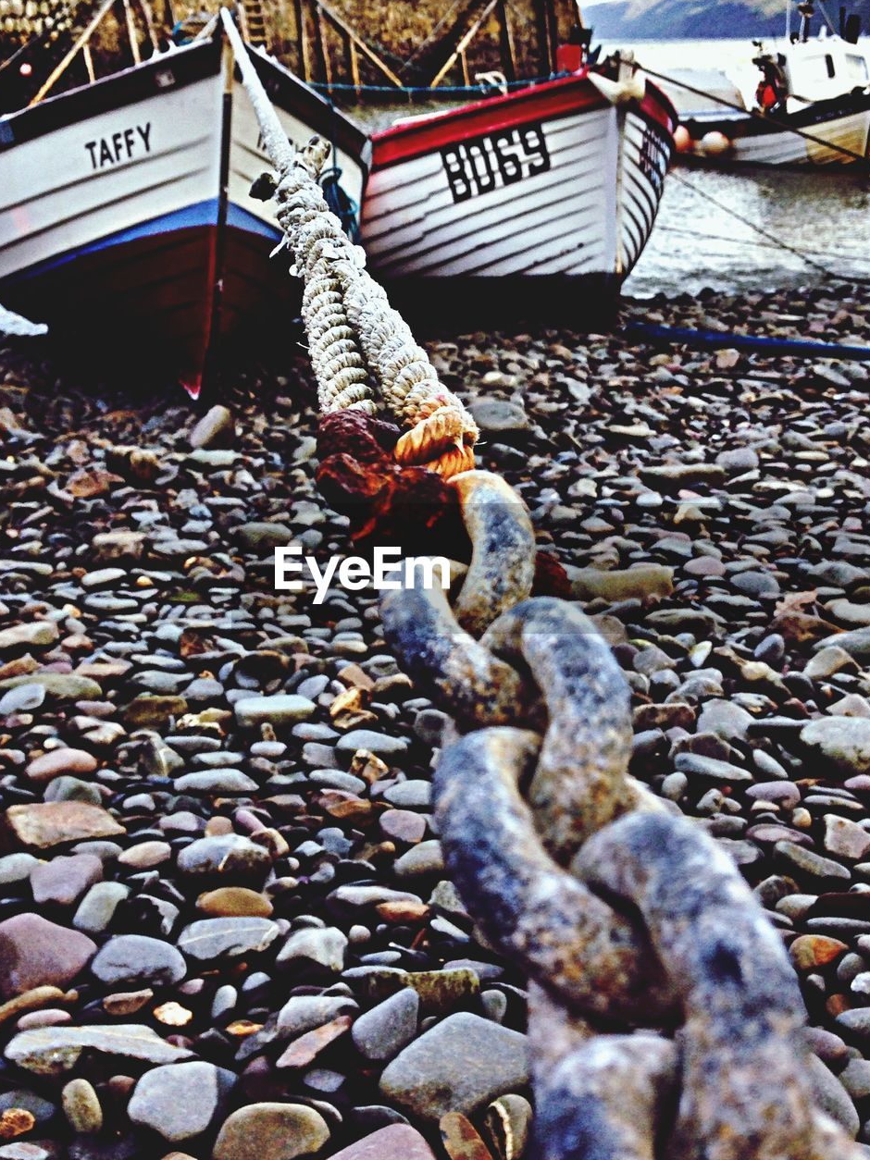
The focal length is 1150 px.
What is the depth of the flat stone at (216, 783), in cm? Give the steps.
Endpoints: (173, 783), (256, 783)
Real span ≈ 20.2 cm
Span in the image = 256 - 173 = 83 px
Depth = focal length * real span / span in the image = 1150 * 20.2 / 83 = 279.9 cm
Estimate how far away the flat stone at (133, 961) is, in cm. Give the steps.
Endpoints: (90, 966), (187, 965)
Real span ≈ 18.2 cm
Span in the image = sqrt((187 - 90)^2 + (966 - 965)^2) = 97 px
Depth = focal length * real span / span in the image = 1150 * 18.2 / 97 = 215.8 cm
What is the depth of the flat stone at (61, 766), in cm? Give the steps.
Endpoints: (25, 771), (97, 759)
Real span ≈ 18.2 cm
Span in the image = sqrt((97 - 25)^2 + (771 - 759)^2) = 73 px
Depth = focal length * real span / span in the image = 1150 * 18.2 / 73 = 286.7 cm
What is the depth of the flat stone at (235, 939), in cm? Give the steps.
Endpoints: (176, 944), (280, 930)
Real span ≈ 20.3 cm
Span in the image = sqrt((280 - 176)^2 + (944 - 930)^2) = 105 px
Depth = focal length * real span / span in the image = 1150 * 20.3 / 105 = 222.3 cm
